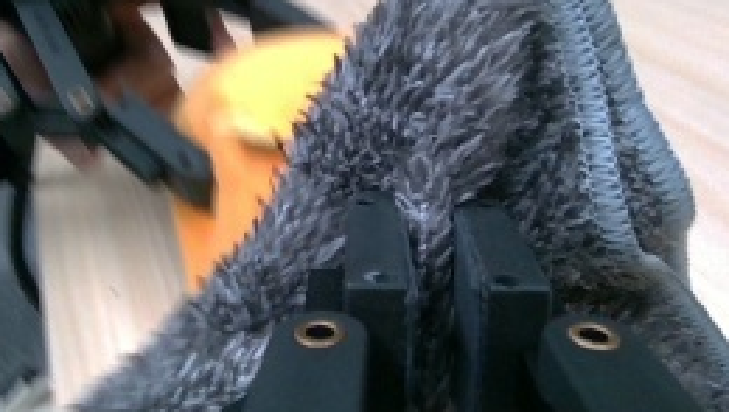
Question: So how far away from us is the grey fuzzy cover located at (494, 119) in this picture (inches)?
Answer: approx. 3.5 inches

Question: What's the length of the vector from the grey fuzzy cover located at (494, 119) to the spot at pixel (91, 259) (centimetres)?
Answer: approx. 25.3 centimetres

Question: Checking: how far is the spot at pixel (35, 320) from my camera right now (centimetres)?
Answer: approx. 123.7 centimetres

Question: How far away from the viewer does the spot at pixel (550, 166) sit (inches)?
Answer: approx. 3.7 inches

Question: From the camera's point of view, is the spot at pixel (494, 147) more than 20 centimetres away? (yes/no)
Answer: no

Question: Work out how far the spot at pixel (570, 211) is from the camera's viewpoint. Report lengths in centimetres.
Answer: approx. 9.4 centimetres

